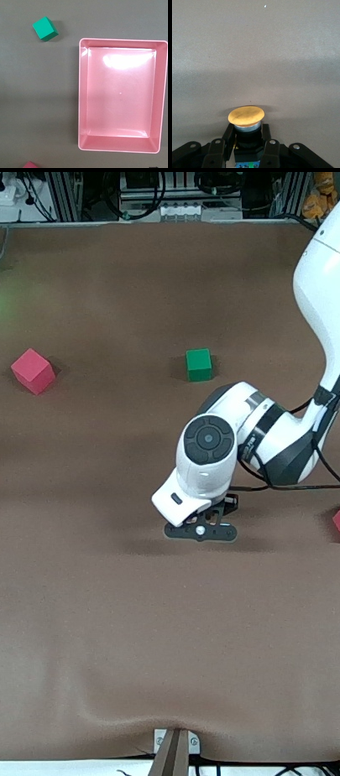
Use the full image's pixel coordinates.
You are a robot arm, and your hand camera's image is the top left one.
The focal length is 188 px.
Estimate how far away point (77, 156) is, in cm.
66.7
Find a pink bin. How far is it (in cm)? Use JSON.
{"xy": [119, 149], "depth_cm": 56.8}
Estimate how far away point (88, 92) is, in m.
0.627
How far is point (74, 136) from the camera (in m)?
0.654
